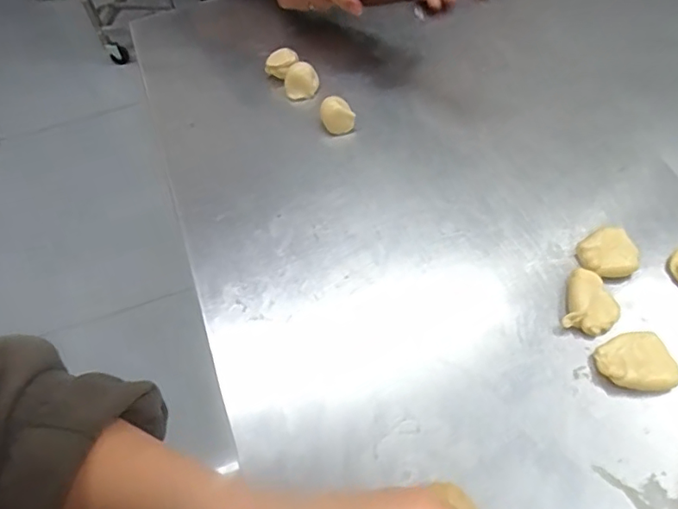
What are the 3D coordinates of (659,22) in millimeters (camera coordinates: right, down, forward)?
(360, -261, 623)

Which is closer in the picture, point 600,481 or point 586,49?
point 600,481

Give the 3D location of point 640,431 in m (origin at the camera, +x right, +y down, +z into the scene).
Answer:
(0.208, 0.122, 0.381)

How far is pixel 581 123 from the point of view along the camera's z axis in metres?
0.547

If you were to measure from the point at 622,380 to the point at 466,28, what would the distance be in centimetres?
45.5

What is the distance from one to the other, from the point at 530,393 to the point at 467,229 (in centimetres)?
15.2

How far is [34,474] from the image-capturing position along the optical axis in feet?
0.844

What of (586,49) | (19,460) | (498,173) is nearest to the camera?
(19,460)

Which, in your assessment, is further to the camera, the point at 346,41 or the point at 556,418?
the point at 346,41

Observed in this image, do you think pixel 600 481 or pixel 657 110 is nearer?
pixel 600 481

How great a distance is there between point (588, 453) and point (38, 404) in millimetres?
339

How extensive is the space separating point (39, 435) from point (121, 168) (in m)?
1.621

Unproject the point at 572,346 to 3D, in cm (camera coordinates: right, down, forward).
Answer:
(17.6, 6.9, 41.8)

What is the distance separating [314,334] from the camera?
1.449 ft

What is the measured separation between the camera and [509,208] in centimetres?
49.5

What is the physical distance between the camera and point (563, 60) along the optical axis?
605 mm

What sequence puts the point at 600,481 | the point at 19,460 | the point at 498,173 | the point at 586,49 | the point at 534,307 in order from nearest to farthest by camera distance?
the point at 19,460, the point at 600,481, the point at 534,307, the point at 498,173, the point at 586,49

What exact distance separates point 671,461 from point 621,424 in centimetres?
3.6

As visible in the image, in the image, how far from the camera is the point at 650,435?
38.0 centimetres

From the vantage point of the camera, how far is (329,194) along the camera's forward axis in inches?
20.37

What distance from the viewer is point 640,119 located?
55.1 cm

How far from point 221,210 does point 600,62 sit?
0.434m

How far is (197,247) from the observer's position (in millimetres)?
494
